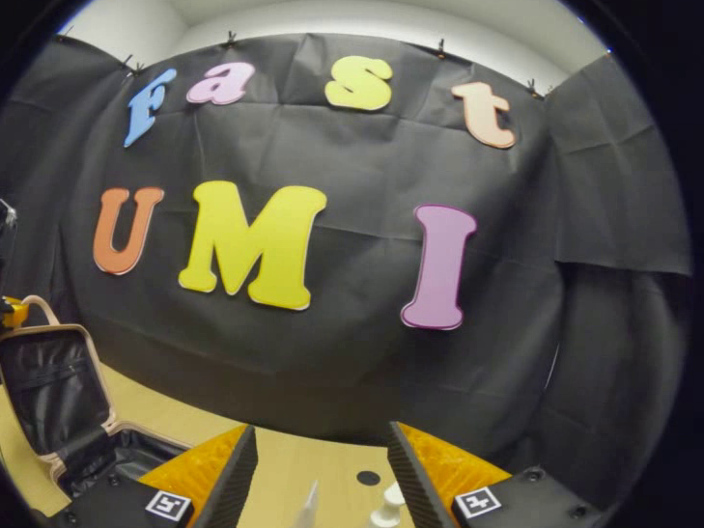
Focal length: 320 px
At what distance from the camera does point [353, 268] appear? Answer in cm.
76.8
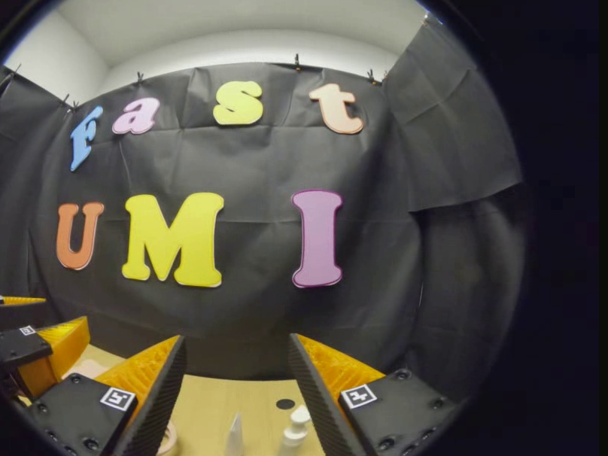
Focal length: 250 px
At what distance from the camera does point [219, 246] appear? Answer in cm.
73.6
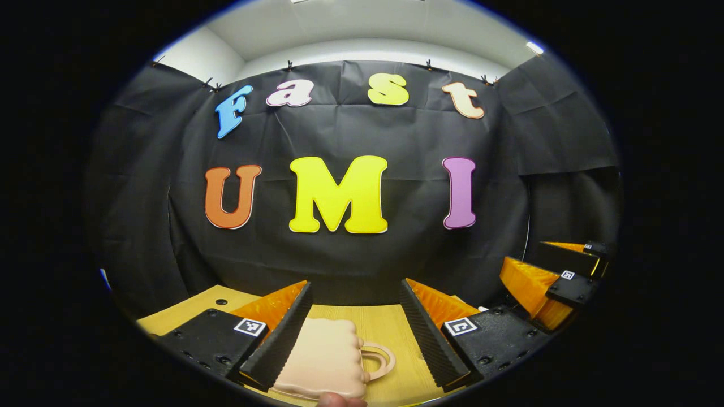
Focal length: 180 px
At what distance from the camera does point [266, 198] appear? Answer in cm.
62.0
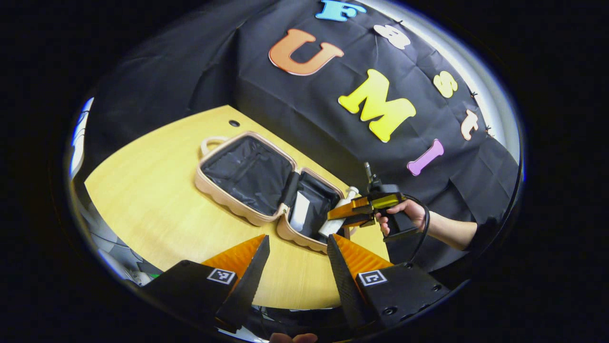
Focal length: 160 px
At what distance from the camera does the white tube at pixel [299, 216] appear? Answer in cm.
41.3
